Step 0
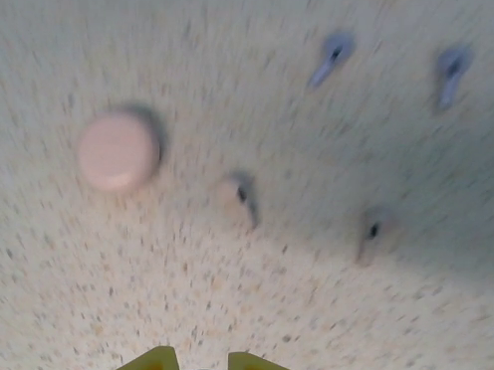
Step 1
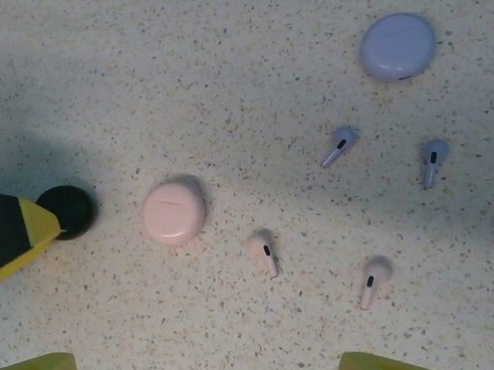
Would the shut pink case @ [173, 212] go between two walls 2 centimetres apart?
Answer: No.
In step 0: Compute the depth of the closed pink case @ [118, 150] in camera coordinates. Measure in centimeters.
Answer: 21.9 centimetres.
